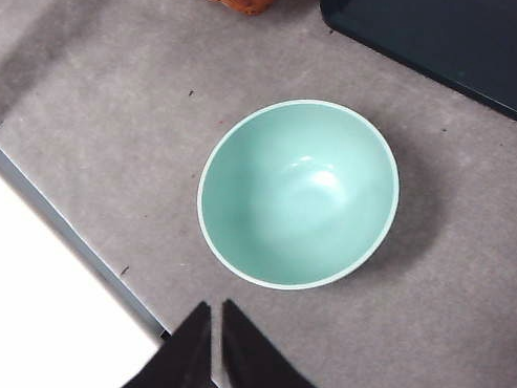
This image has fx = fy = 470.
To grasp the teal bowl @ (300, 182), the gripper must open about 12 cm.
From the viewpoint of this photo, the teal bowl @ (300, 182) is 33 cm away.
